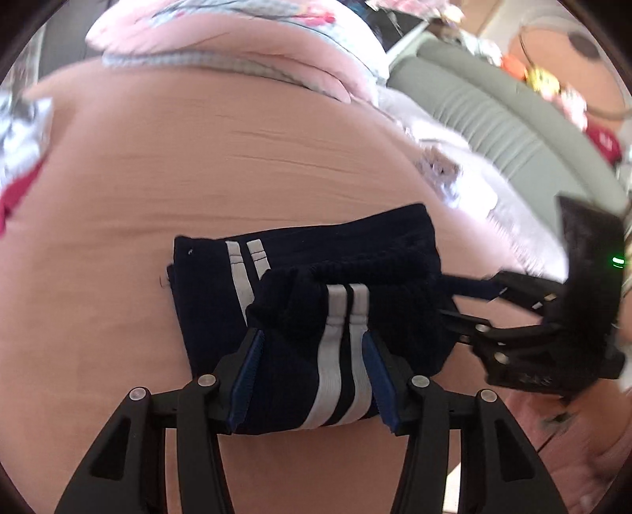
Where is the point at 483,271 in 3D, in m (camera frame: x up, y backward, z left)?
(-0.001, -0.327, -0.275)

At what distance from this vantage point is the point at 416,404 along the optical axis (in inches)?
2.58

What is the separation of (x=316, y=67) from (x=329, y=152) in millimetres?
433

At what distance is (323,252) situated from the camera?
20.2 centimetres

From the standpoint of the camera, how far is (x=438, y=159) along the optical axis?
1.411 ft

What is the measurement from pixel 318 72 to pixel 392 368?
75.0 centimetres

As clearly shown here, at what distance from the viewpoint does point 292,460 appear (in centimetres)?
11.0

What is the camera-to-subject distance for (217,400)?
0.066m

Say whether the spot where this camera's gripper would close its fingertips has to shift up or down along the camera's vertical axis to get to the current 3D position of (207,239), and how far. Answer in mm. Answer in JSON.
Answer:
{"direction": "up", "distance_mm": 57}

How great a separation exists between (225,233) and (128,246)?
7.9cm

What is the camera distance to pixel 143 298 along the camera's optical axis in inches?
5.14

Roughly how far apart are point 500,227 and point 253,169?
0.617 meters

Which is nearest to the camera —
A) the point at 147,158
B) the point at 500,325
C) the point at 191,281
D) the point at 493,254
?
the point at 191,281

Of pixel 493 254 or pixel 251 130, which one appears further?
pixel 493 254

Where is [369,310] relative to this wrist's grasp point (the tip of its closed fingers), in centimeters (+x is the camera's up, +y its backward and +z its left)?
(1.0, -2.0, -3.6)

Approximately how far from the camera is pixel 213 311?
142 millimetres

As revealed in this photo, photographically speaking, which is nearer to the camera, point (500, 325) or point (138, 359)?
point (138, 359)

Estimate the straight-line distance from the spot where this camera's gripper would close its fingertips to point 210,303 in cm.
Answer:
6.6

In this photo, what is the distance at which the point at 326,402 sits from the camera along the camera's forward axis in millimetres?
117

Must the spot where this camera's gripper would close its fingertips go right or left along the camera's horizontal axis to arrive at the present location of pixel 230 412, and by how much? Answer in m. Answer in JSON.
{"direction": "left", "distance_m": 0.025}

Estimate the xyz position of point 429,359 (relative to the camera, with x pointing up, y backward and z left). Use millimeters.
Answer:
(-67, -162, -88)

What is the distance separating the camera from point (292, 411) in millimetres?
110

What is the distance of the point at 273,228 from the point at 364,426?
17.0cm

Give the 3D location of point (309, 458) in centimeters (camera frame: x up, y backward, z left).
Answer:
(-11.0, -11.4, 0.2)

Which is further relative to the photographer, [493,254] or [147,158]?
[493,254]

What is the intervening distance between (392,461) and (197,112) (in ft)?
1.545

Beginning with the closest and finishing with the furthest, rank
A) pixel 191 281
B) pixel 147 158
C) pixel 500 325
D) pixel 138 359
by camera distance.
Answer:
pixel 138 359, pixel 191 281, pixel 147 158, pixel 500 325
